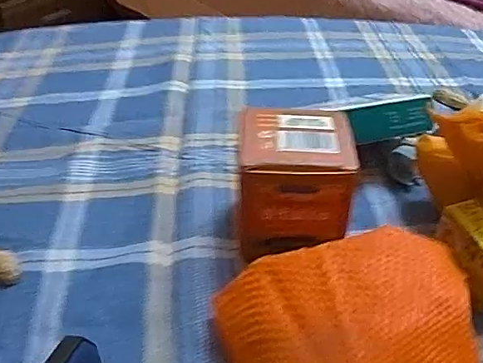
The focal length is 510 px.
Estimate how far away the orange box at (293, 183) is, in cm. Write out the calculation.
Physical size ≈ 4.2 cm
Edge pixels: (239, 183), (354, 183)
Size in the image = 354 − 239 = 115 px
Distance from the camera = focal length × physical size / size in the image = 510 × 4.2 / 115 = 18.6 cm
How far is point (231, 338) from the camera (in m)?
0.164
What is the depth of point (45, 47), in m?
0.381
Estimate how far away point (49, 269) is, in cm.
20.1
